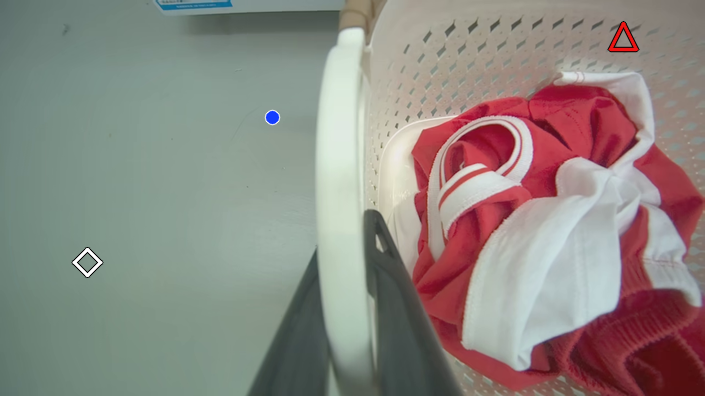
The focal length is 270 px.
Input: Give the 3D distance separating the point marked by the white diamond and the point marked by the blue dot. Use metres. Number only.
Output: 0.207
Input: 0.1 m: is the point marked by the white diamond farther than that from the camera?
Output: yes
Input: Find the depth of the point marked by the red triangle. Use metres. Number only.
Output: 0.153
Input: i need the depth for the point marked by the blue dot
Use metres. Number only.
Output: 0.238
